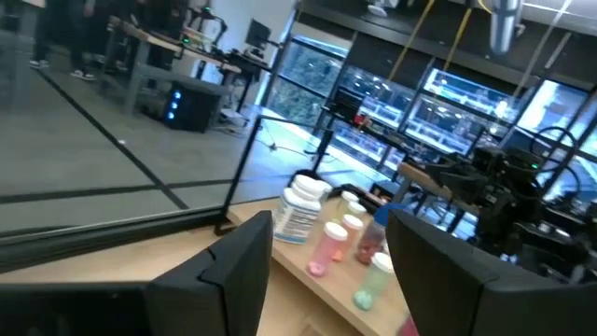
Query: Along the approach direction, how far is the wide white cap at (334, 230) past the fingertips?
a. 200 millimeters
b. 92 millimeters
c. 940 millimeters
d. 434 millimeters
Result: a.
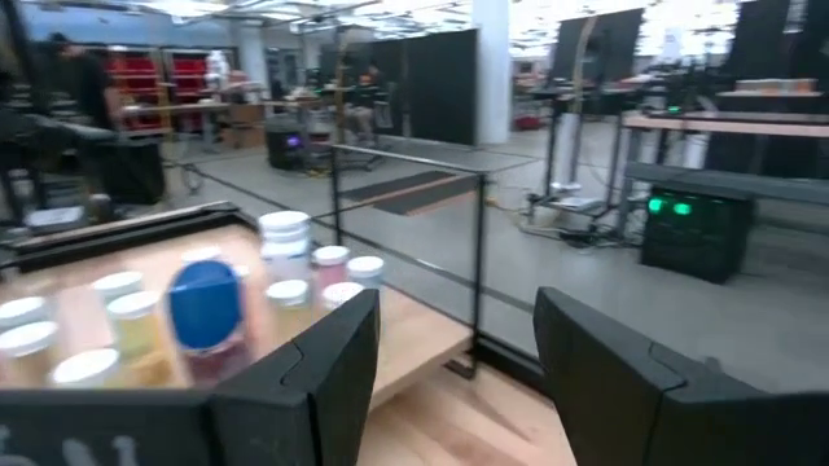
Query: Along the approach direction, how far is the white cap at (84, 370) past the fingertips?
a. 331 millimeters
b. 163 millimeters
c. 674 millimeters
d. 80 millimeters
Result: d.
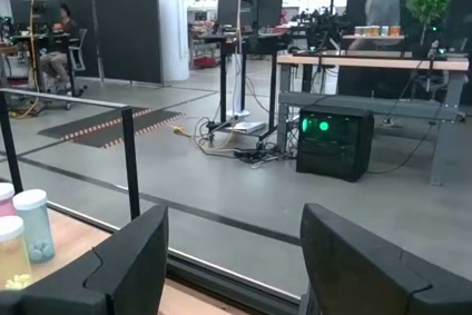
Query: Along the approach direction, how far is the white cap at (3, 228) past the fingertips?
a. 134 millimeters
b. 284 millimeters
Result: a.
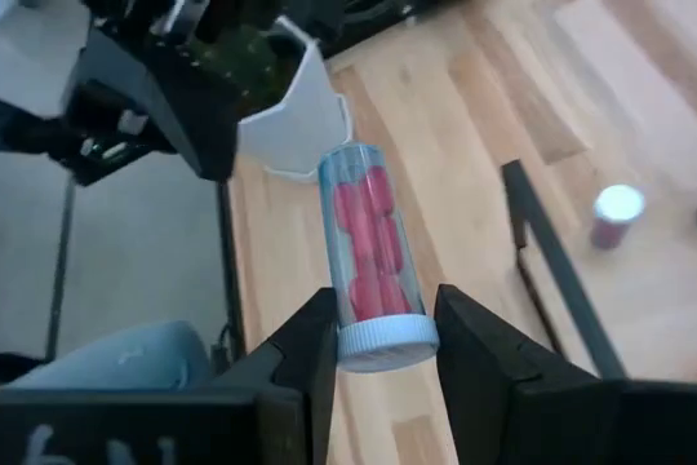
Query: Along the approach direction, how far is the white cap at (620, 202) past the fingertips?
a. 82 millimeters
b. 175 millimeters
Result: b.
